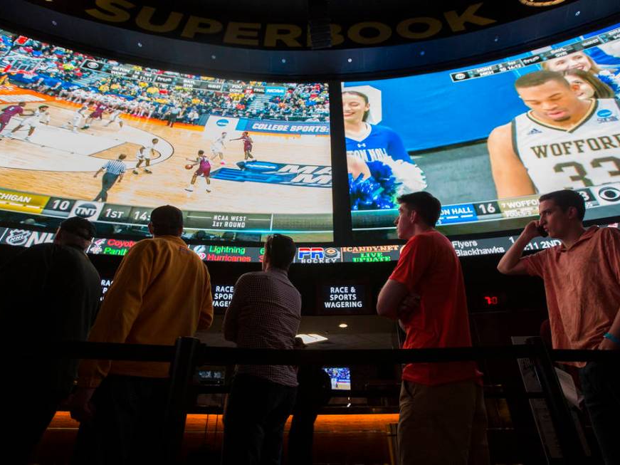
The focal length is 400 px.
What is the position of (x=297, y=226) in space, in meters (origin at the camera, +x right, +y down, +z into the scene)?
(-0.17, -0.09, 5.31)

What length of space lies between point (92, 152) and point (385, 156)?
13.6 feet

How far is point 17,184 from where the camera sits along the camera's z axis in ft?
16.1

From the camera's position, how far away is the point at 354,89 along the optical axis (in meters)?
7.15

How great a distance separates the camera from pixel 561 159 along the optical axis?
5.19 metres

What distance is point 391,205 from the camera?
5389 millimetres

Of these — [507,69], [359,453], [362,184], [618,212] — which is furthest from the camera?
[507,69]

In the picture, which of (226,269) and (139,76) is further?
(139,76)

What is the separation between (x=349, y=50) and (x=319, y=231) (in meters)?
4.06

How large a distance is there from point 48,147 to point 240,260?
3131 millimetres

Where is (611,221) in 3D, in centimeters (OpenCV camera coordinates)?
(337, -13, 440)

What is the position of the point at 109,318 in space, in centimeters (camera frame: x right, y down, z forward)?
(-73, 31, 147)

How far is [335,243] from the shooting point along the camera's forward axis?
5107 mm

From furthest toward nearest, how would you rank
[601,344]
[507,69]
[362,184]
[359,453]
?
[507,69] → [362,184] → [359,453] → [601,344]

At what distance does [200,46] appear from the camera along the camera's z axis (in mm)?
7383

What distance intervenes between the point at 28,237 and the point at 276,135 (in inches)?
142

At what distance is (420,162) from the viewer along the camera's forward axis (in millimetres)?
5763

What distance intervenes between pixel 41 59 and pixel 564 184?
8056 millimetres

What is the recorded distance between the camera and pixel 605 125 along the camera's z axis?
5.24m

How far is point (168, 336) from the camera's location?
161 centimetres

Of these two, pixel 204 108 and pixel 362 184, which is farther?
pixel 204 108

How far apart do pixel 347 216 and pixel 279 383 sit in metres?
3.99

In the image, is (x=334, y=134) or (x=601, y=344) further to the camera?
(x=334, y=134)
